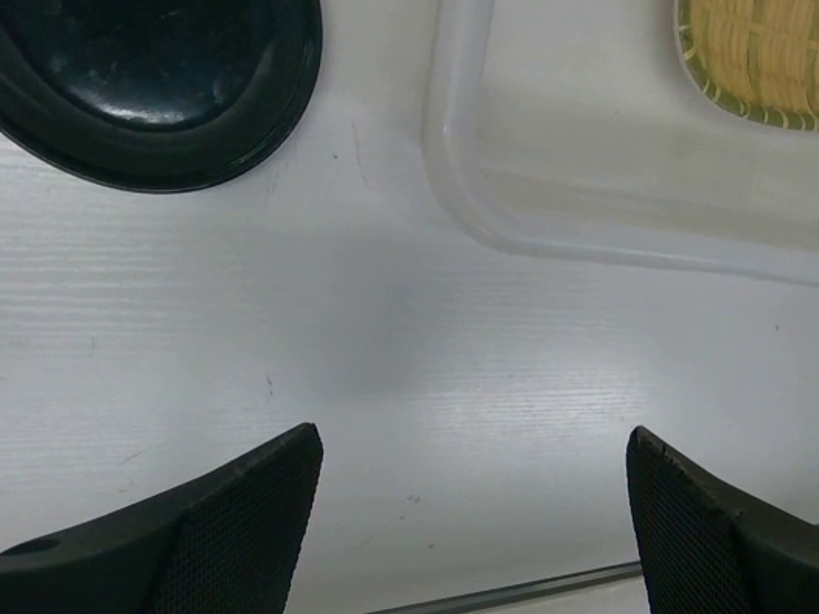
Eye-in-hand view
[request] How far laterally do the gripper fingers have to travel to be aligned with the bin near (463, 190)?
[reply] 0.2 in left
[request] left or right to line up w/ the black plate near (153, 81)?
Options: right | left
[reply] left
[request] State the lateral offset of the metal rail near (463, 602) with respect to the gripper tips.
[reply] 0.6 in left
